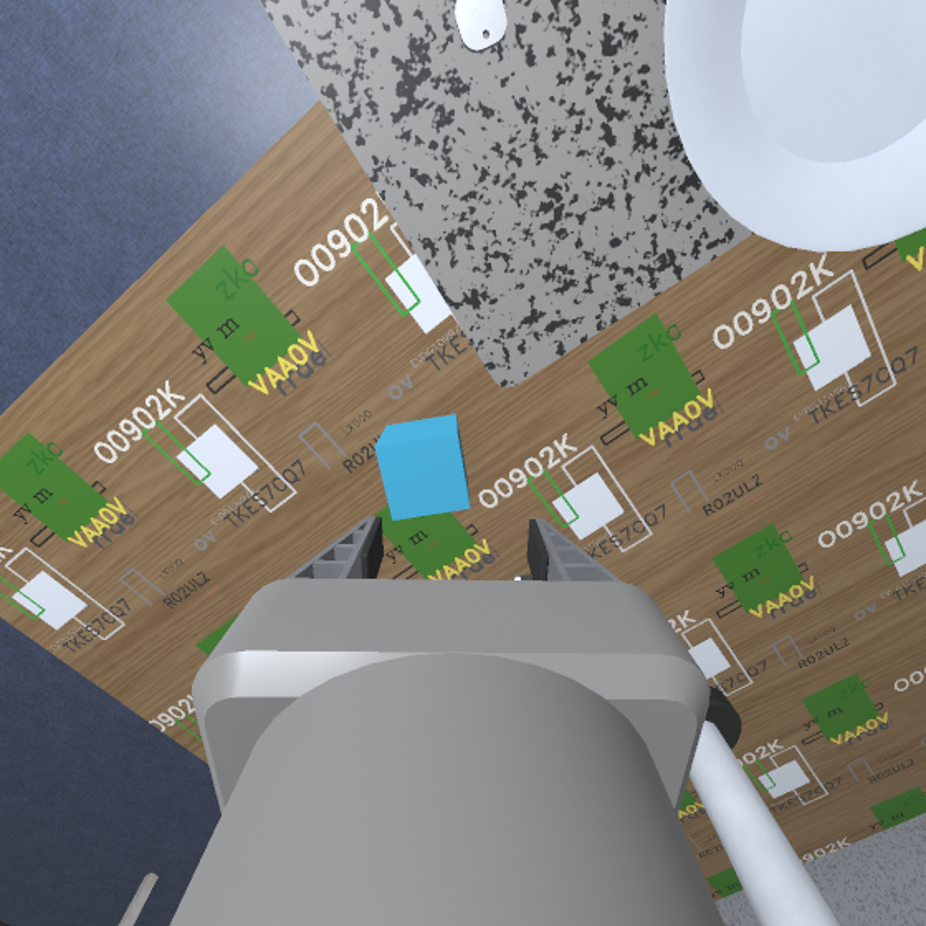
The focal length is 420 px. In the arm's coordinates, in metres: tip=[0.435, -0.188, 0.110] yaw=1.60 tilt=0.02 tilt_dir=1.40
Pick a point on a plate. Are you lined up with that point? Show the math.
Plate: at (804, 114)
Where the gripper would land: (454, 453)
Gap right in the picture: about 0.207 m
Gap up in the picture: about 0.197 m
Picture right, in the arm's axes = (cos(yaw), sin(yaw)) = (cos(1.60), sin(1.60)) = (-0.029, 1.000)
Picture up, in the arm's axes = (-sin(yaw), cos(yaw)) = (-1.000, -0.029)
Move = gap right * picture right + gap up * picture up = 0.207 * (-0.029, 1.000) + 0.197 * (-1.000, -0.029) = (-0.203, 0.201) m
Goal = tip + move = (0.435, -0.188) + (-0.203, 0.201) = (0.232, 0.013) m
Length of the move = sqrt((-0.203)^2 + 0.201^2) = 0.286 m
Lined up (within 0.02 m)? 0.286 >= 0.02, so no
